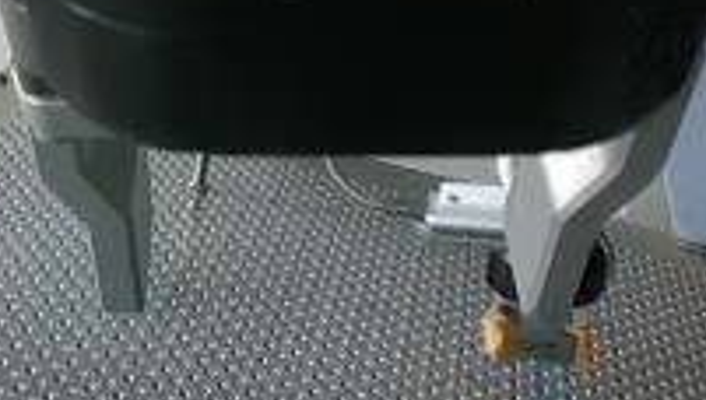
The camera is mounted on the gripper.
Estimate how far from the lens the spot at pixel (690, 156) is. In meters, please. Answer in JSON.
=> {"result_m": 1.183}
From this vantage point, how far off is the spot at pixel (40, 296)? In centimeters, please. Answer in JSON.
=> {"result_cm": 74.7}
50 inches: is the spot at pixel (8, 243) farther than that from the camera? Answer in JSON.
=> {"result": false}
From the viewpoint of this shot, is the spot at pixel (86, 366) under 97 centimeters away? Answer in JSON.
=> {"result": true}
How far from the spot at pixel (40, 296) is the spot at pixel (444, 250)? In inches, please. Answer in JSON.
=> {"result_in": 14.4}
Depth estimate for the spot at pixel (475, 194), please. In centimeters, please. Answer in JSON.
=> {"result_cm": 58.7}
